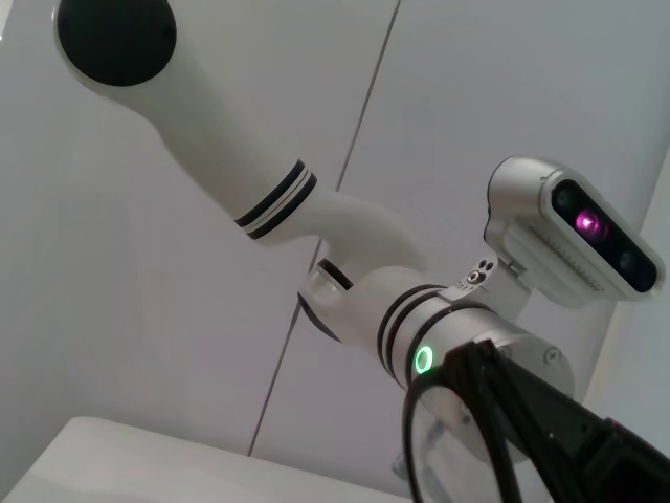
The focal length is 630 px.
Q: Depth reading at the spot at column 79, row 324? Roughly is fine. Don't use digits.
A: seven hundred eighteen millimetres
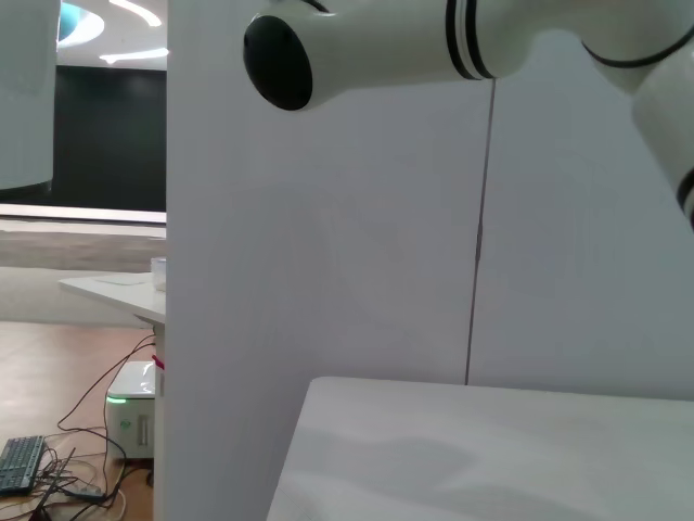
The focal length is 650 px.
Q: Depth reading at the spot at column 177, row 160? Roughly is fine. Don't use digits.
A: eight hundred thirty millimetres
